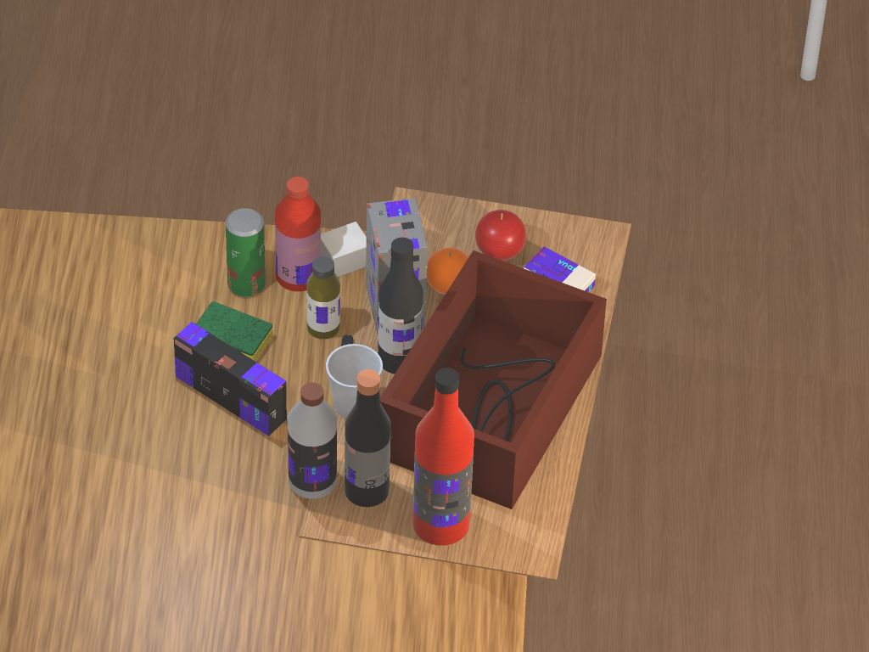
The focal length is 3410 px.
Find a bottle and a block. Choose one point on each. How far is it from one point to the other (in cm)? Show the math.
Bottle: at (399, 307), depth ≈ 458.9 cm
Block: at (344, 248), depth ≈ 479.0 cm
Gap in the image plane ≈ 11.5 cm
Depth gap = 479.0 - 458.9 = 20.1 cm
Total distance = √(gap in the image plane² + depth gap²) = √(11.5² + 20.1²) = 23.2 cm
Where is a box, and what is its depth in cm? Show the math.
Pixel: (230, 379)
Edges: (174, 342), (286, 414)
Apparent size = √((286 - 174)² + (414 - 342)²) = 133 px
Actual size ≈ 18.2 cm
Distance from the camera = focal length × actual size / apparent size = 3410 × 18.2 / 133 = 466.6 cm
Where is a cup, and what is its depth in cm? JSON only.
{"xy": [346, 373], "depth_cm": 464.7}
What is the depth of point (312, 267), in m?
4.653
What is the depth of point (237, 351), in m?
4.607
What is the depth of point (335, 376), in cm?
463.5
